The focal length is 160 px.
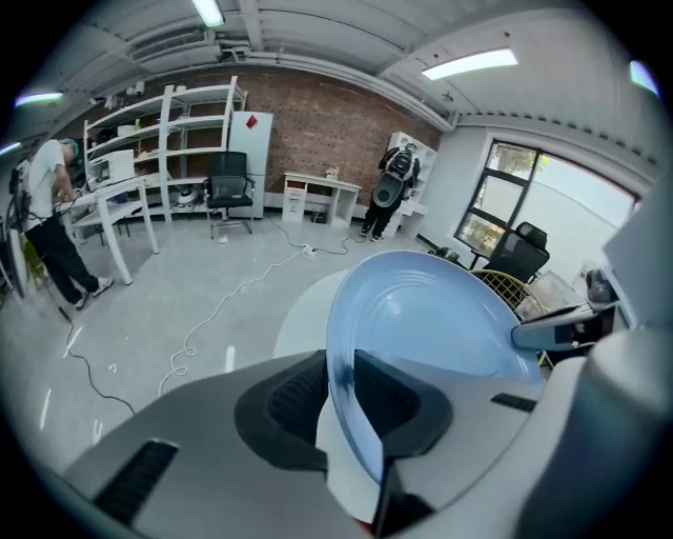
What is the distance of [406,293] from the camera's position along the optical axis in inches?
5.78

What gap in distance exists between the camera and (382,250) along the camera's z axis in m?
2.193

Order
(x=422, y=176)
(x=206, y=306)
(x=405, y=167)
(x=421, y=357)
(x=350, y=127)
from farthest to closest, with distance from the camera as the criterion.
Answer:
(x=422, y=176)
(x=350, y=127)
(x=405, y=167)
(x=206, y=306)
(x=421, y=357)

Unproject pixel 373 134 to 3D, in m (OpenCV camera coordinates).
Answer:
(0.593, -2.367, 2.203)

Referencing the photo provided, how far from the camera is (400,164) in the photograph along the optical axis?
1678 millimetres

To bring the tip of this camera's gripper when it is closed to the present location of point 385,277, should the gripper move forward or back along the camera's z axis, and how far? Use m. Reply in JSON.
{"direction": "forward", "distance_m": 0.035}

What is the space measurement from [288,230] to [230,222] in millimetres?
800

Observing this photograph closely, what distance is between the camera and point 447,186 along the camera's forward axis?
2477mm

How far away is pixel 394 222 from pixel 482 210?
165.1cm

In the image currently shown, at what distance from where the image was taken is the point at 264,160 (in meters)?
1.666

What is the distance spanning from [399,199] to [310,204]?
4.809 feet

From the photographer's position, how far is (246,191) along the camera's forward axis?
5.838 feet

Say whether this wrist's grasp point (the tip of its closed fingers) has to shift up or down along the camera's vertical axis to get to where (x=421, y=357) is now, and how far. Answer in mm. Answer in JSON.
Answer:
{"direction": "down", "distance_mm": 27}

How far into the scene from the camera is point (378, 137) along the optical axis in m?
2.250

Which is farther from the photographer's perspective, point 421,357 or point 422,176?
point 422,176

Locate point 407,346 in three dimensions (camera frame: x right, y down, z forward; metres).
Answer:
(0.061, 0.068, 0.129)

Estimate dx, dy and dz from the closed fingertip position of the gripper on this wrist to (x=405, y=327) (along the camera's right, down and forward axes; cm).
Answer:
(5.3, -0.1, 2.6)

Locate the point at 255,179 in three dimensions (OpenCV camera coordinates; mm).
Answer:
(-1103, -1201, 1761)

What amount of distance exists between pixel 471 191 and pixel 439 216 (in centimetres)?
77.5

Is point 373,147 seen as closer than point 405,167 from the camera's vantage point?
No

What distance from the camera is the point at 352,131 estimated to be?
2.114 metres

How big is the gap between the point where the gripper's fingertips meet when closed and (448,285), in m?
0.125

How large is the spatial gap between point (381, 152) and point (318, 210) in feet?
5.184

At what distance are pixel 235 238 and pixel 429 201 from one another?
3.448m

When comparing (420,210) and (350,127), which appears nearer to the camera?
(350,127)

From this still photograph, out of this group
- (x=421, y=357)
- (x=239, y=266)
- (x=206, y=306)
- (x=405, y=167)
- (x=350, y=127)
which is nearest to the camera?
(x=421, y=357)

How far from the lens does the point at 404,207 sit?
2332mm
